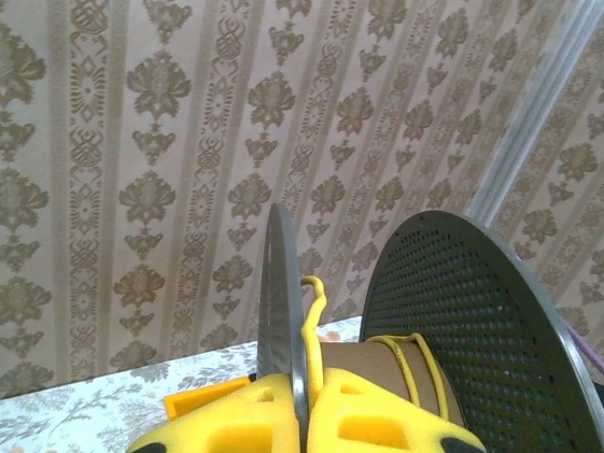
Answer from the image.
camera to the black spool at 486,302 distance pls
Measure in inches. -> 4.7 inches.
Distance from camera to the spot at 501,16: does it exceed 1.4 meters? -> No.
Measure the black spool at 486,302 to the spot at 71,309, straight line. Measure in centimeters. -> 54.5 centimeters.
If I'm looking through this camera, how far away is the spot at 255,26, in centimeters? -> 47.4 centimeters.
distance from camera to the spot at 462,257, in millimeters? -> 137 millimeters.
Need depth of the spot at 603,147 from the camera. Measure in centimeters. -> 73.8 centimeters.
